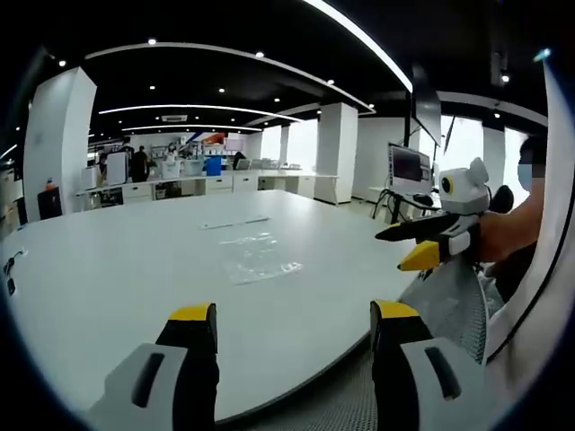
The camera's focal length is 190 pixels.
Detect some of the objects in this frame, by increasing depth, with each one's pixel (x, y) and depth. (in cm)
clear plastic bag: [250, 259]; 45.9 cm
computer monitor: [427, 103]; 64.3 cm
computer monitor: [410, 171]; 86.2 cm
white cabinet: [132, 193]; 173.3 cm
white cabinet: [208, 186]; 240.1 cm
white cabinet: [242, 183]; 268.4 cm
white cabinet: [306, 185]; 356.3 cm
computer monitor: [243, 164]; 454.3 cm
computer monitor: [256, 163]; 480.4 cm

